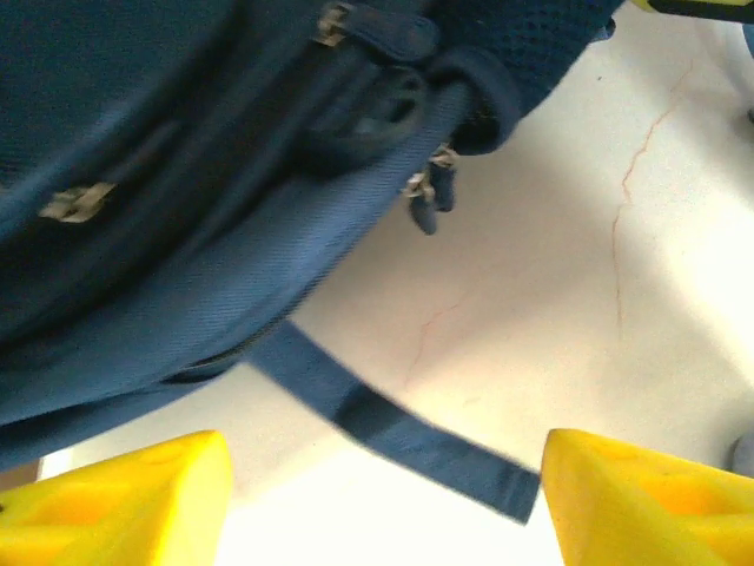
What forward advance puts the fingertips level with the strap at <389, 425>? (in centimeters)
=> About 9.1 centimeters along the axis.
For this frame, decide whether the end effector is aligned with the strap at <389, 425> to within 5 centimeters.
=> no
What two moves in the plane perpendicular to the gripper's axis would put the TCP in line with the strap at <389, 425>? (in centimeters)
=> It's 0.2 centimeters to the right and 8.0 centimeters down in the gripper's frame.
